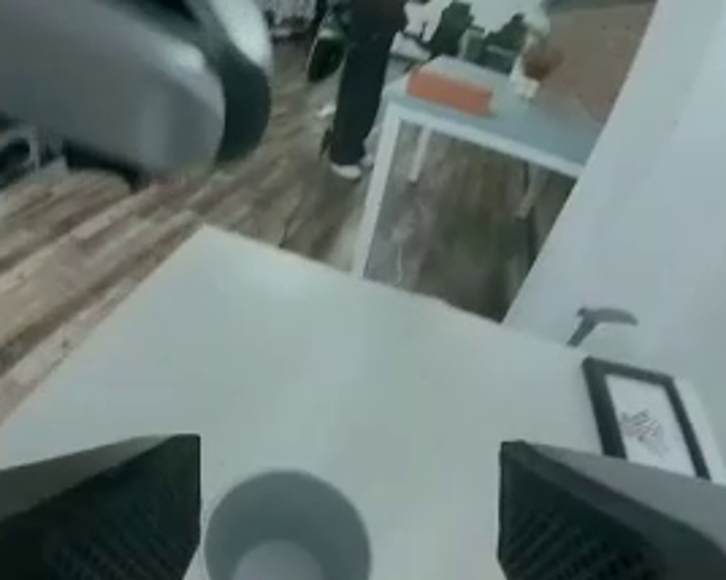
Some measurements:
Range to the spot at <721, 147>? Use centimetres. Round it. 52 centimetres.
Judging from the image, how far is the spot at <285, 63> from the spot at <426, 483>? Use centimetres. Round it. 466 centimetres.
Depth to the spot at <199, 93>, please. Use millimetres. 66 millimetres.
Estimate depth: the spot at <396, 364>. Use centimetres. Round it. 37 centimetres.
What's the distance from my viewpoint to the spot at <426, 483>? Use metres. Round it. 0.29 metres.
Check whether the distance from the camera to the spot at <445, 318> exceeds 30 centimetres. Yes.
